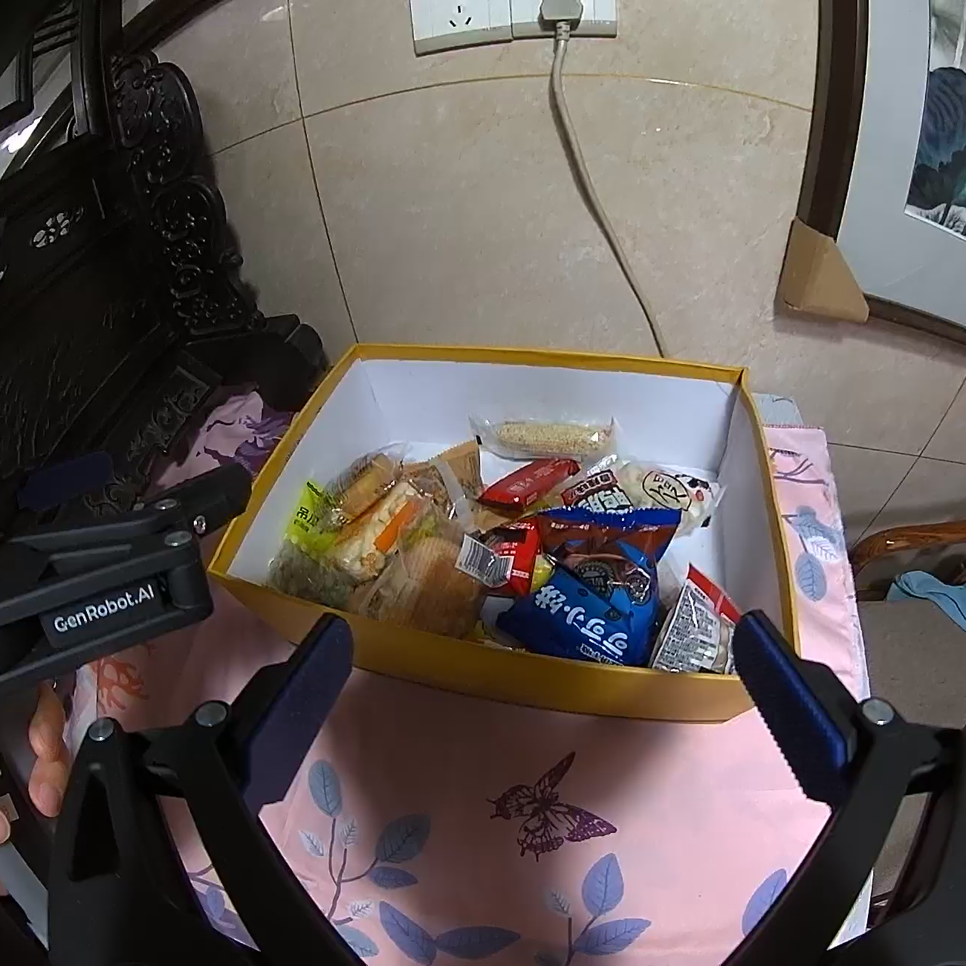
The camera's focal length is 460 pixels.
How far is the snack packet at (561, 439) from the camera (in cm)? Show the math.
True span ≈ 12.2 cm
Opposite edges: (479, 438), (614, 441)
Span in pixels = √((614 − 479)² + (441 − 438)²) = 135 px
Distance = focal length × true span / span in pixels = 460 × 12.2 / 135 = 41.6 cm
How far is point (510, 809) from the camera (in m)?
0.237
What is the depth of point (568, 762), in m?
0.257
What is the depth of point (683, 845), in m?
0.214
